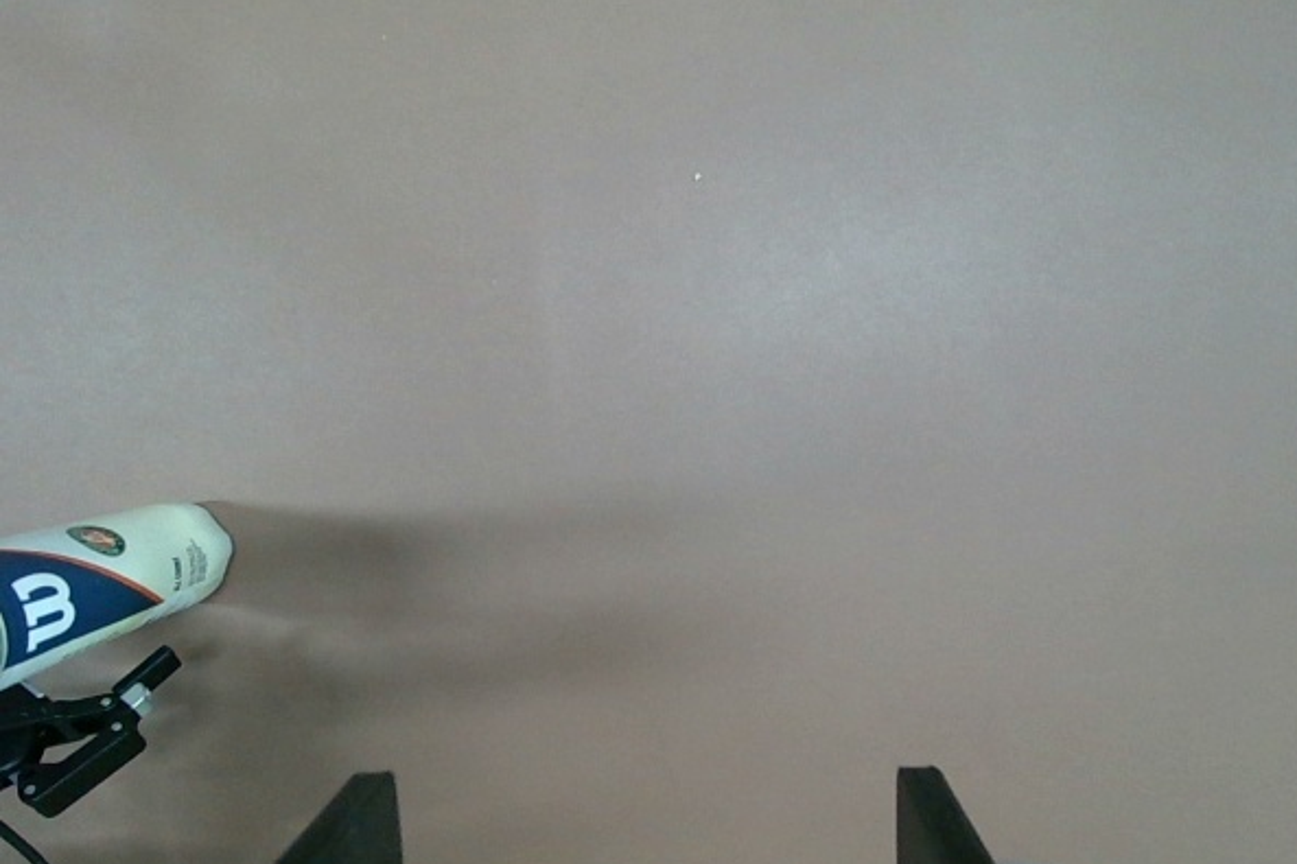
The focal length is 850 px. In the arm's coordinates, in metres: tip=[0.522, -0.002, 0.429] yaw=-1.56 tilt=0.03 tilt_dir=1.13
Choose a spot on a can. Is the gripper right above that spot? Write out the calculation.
Can: pixel (84, 582)
Where the gripper would land: (697, 497)
Gap right in the image ≈ -0.324 m
Gap up in the image ≈ -0.024 m
Image right, in the arm's axes = (cos(yaw), sin(yaw)) = (cos(-1.56), sin(-1.56)) = (0.011, -1.000)
Image up, in the arm's axes = (-sin(yaw), cos(yaw)) = (1.000, 0.011)
Move = gap right * image right + gap up * image up = -0.324 * (0.011, -1.000) + (-0.024) * (1.000, 0.011) = (-0.028, 0.324) m
Goal = tip + move = (0.522, -0.002) + (-0.028, 0.324) = (0.494, 0.322) m
Distance to move = sqrt((-0.028)^2 + 0.324^2) = 0.325 m
Lined up (within 0.02 m)? 0.325 >= 0.02, so no
